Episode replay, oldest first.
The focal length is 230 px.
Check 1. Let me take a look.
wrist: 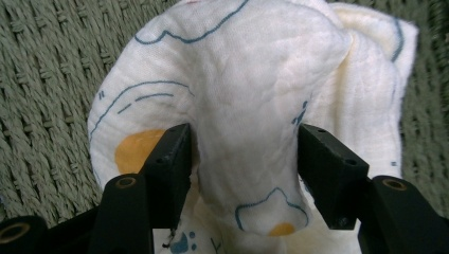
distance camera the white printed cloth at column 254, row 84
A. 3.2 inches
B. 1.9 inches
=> A.
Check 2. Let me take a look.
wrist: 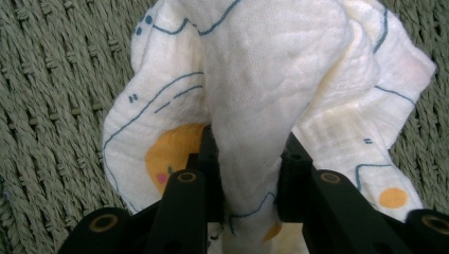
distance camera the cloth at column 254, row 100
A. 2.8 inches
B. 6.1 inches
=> A.
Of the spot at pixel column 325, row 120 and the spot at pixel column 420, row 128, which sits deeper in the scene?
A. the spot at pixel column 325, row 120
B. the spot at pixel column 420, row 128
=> B.
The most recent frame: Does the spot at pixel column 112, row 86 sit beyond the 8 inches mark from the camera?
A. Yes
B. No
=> B.
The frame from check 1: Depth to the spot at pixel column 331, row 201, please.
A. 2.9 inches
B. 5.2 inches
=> A.
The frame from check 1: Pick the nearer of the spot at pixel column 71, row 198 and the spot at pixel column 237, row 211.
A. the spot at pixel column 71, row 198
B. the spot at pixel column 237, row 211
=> B.
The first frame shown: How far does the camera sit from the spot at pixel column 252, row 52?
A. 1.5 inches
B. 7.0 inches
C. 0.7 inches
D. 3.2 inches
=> D.
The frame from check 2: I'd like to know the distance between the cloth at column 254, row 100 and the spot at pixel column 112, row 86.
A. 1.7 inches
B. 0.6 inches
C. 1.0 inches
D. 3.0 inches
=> D.
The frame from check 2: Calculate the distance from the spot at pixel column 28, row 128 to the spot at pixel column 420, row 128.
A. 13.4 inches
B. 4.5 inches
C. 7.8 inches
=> C.
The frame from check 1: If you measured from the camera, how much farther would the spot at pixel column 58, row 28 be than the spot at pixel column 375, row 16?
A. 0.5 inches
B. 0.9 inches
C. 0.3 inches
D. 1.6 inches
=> B.
